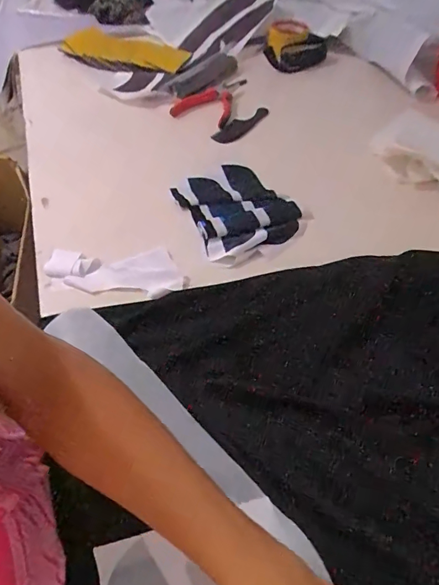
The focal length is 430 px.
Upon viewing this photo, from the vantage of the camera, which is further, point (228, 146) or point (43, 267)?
point (228, 146)

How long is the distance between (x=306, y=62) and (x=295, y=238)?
0.70 metres

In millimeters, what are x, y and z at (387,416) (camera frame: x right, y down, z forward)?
(174, 128, 443)

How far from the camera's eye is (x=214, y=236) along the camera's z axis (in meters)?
0.58

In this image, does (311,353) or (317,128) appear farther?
(317,128)

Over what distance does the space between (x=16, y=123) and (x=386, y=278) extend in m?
1.27

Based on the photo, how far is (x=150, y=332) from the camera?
19.46 inches

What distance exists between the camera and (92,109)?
910 millimetres

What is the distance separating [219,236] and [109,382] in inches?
12.51

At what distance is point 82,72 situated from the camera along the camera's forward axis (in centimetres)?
96.9

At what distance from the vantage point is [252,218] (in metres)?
0.61

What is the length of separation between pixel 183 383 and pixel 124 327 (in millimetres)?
95

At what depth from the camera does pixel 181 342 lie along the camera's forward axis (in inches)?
19.39

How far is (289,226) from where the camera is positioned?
599 mm

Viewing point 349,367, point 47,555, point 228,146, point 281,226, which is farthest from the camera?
point 228,146

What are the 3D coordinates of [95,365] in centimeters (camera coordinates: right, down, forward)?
(-9.3, 5.5, 32.4)

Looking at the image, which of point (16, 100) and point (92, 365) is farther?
point (16, 100)

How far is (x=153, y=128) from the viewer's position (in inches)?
34.95

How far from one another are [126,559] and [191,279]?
29.7 cm

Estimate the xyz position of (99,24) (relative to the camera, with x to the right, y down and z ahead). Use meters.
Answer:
(-0.372, -0.830, 1.325)

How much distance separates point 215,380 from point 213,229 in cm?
21.6

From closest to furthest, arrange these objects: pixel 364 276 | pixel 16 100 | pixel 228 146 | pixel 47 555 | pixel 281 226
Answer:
pixel 47 555 < pixel 364 276 < pixel 281 226 < pixel 228 146 < pixel 16 100

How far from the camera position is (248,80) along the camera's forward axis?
0.94m
